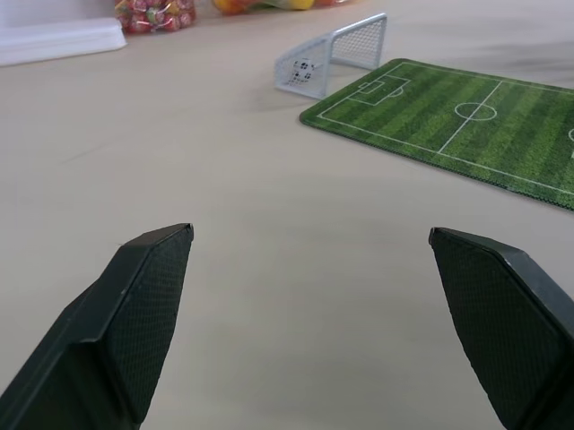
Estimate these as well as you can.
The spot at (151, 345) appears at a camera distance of 71 millimetres.
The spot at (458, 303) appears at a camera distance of 87 millimetres.
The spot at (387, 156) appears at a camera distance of 247 millimetres.
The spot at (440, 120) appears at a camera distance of 280 millimetres.
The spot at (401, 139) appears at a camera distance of 259 millimetres.
